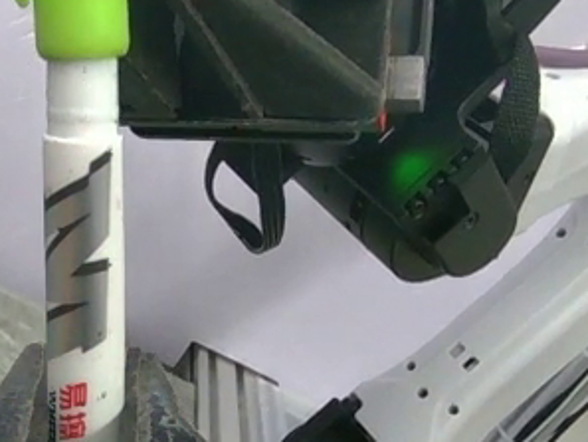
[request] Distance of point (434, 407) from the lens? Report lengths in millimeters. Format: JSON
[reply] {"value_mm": 478}
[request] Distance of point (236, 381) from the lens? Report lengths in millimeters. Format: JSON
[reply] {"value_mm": 781}
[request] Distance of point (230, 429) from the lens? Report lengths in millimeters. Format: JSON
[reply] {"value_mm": 703}
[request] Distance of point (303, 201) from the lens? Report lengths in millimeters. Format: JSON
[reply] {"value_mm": 749}
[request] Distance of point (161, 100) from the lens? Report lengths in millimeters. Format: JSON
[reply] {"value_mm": 156}
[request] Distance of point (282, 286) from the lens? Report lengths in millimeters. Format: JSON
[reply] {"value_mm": 780}
